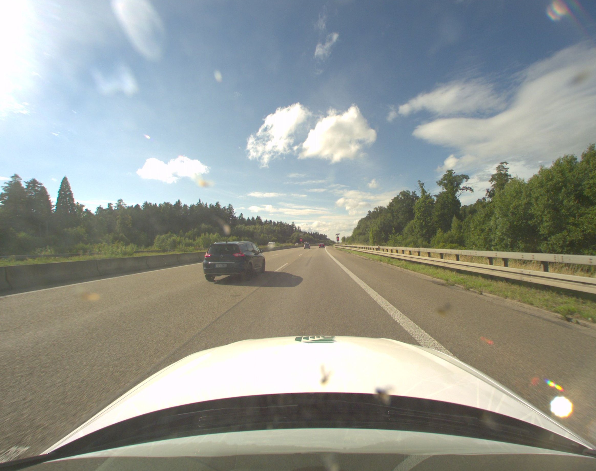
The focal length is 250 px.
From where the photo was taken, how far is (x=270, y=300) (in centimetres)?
672

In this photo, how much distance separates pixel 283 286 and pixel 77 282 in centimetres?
893

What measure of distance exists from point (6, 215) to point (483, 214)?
104m

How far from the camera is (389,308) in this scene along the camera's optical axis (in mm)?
5486

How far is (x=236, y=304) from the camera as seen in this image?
6295 millimetres

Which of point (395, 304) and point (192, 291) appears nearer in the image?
point (395, 304)

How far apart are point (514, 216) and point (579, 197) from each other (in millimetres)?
4613

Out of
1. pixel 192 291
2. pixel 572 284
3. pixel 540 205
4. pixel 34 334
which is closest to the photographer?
pixel 34 334

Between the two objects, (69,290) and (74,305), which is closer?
(74,305)

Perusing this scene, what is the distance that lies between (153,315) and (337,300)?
4275 millimetres

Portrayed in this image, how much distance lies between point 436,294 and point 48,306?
10287mm

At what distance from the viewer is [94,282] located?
35.6 ft

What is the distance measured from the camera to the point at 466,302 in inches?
232

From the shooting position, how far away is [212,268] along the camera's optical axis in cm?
826

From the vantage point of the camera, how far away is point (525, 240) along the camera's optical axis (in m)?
22.6

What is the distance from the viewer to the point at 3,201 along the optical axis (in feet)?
222

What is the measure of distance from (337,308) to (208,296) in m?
3.96

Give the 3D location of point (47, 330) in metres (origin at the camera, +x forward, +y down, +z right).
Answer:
(4.94, 1.78, -4.72)

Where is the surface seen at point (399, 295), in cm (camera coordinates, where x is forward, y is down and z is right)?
(692, 171, 291)

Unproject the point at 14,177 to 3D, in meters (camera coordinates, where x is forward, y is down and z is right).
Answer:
(68.09, -14.58, -72.01)

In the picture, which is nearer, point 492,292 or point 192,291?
point 492,292

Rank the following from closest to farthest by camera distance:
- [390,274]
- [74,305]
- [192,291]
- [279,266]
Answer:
[74,305]
[192,291]
[390,274]
[279,266]

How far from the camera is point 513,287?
264 inches
